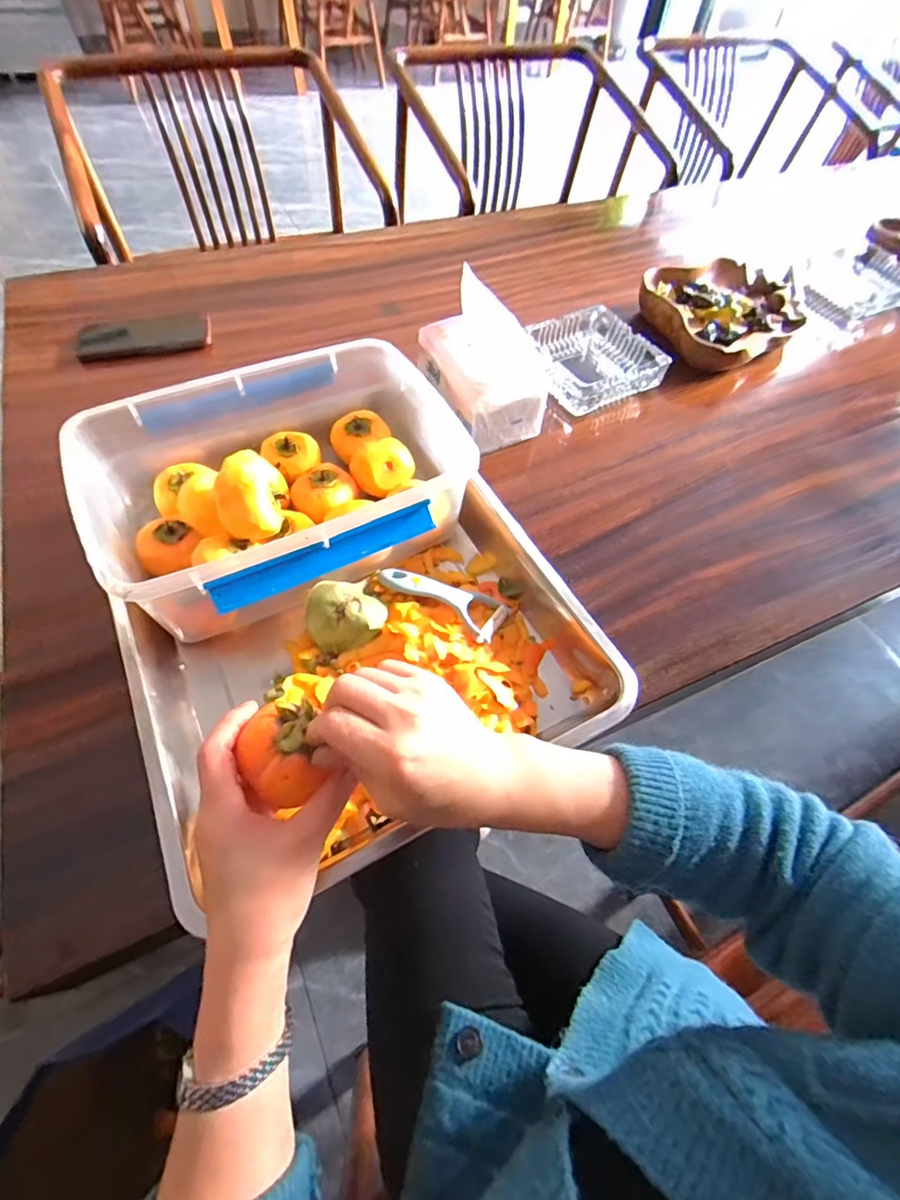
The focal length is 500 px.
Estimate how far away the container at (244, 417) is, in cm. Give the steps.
Edge pixels: (84, 555), (465, 427)
Actual size across the line of sight ≈ 37.7 cm
Size in pixels = √((465 − 84)² + (555 − 427)²) = 402 px
Depth = focal length × actual size / size in pixels = 500 × 37.7 / 402 = 46.9 cm
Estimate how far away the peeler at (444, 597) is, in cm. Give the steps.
Edge pixels: (382, 569), (494, 634)
Actual size across the line of sight ≈ 11.8 cm
Size in pixels = √((494 − 382)² + (634 − 569)²) = 129 px
Depth = focal length × actual size / size in pixels = 500 × 11.8 / 129 = 45.7 cm
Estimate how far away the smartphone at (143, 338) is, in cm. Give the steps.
Edge pixels: (75, 346), (210, 330)
Actual size across the line of sight ≈ 18.2 cm
Size in pixels = √((210 − 75)² + (346 − 330)²) = 136 px
Depth = focal length × actual size / size in pixels = 500 × 18.2 / 136 = 66.9 cm
